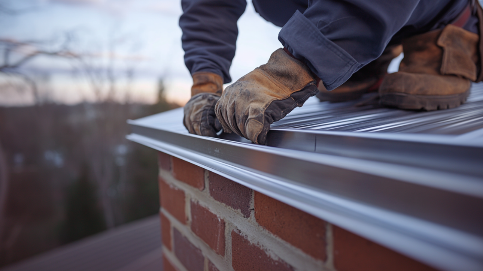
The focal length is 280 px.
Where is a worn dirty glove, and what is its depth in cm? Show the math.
Location: (265, 97)
Edge pixels: (222, 127), (308, 66)
Size in the image = sqrt((308 - 222)^2 + (127 - 66)^2) = 105 px
Actual size: about 17.9 cm
Distance from the camera = focal length * actual size / size in the image = 280 * 17.9 / 105 = 47.7 cm
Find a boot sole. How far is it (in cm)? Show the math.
Location: (423, 101)
Edge pixels: (379, 101), (465, 101)
Size in the image = 465 - 379 = 86 px
Actual size: about 20.7 cm
Distance from the camera = focal length * actual size / size in the image = 280 * 20.7 / 86 = 67.4 cm
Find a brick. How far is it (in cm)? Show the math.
Location: (292, 225)
Edge pixels: (254, 201), (325, 246)
Size in the image = sqrt((325 - 254)^2 + (246 - 201)^2) = 84 px
Actual size: about 12.8 cm
Distance from the camera = focal length * actual size / size in the image = 280 * 12.8 / 84 = 42.7 cm
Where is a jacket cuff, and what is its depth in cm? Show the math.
Location: (317, 51)
Edge pixels: (286, 24), (348, 78)
Size in the image = sqrt((348 - 286)^2 + (78 - 24)^2) = 82 px
Actual size: about 13.4 cm
Distance from the camera = focal length * actual size / size in the image = 280 * 13.4 / 82 = 45.8 cm
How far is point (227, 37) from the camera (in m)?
0.923
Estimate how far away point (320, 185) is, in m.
0.312
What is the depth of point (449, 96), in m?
0.682
